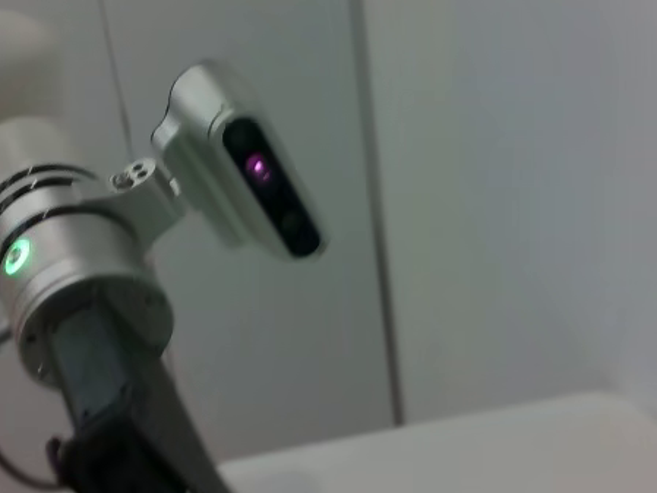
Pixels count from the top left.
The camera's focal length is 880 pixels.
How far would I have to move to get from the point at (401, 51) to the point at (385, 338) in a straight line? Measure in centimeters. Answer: Around 56.0 centimeters.
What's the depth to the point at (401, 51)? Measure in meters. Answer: It's 1.087 meters away.
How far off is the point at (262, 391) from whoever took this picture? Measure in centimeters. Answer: The camera is 149.6 centimeters from the point at (262, 391).
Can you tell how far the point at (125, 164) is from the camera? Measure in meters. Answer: Depth: 1.379 meters.
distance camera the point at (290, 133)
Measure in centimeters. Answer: Somewhere near 138.2 centimeters.
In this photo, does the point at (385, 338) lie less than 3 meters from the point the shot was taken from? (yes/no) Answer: yes
